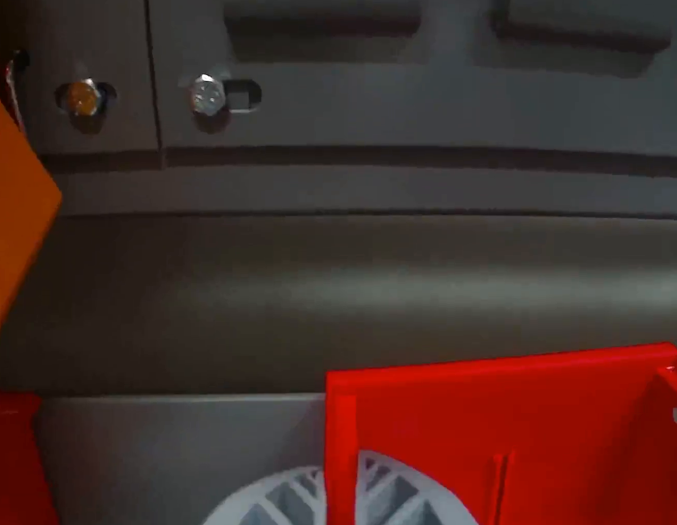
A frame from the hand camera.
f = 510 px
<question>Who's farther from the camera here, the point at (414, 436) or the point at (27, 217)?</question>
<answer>point at (414, 436)</answer>
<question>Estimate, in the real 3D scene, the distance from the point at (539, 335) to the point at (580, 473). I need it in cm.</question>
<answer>4.6</answer>
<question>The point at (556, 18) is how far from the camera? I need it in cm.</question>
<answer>12.8</answer>
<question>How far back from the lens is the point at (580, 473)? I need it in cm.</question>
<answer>14.8</answer>
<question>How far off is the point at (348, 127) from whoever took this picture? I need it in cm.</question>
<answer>14.4</answer>
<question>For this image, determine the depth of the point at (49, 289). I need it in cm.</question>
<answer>15.8</answer>
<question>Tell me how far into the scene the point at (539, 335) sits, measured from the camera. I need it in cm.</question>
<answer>15.8</answer>
